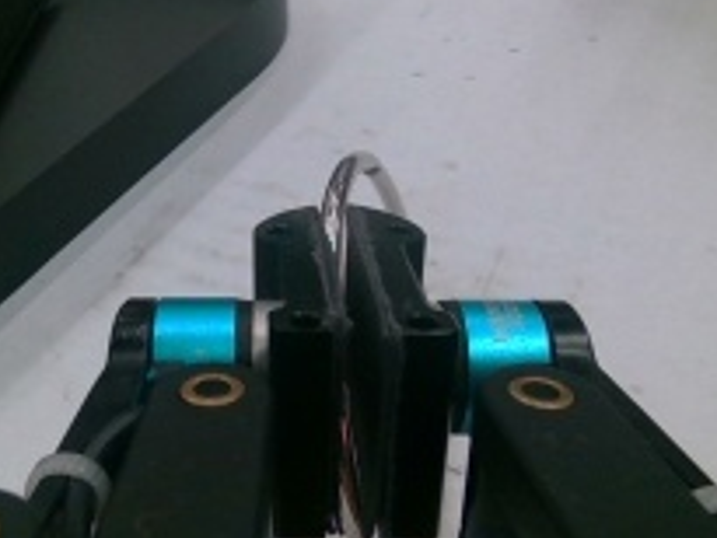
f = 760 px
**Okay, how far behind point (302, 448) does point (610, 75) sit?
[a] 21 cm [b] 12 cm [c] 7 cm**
[a] 21 cm

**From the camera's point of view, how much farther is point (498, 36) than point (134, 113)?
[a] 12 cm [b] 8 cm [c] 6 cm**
[b] 8 cm

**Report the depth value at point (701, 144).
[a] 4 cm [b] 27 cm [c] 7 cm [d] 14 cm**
[b] 27 cm

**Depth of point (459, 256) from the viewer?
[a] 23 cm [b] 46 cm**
[a] 23 cm

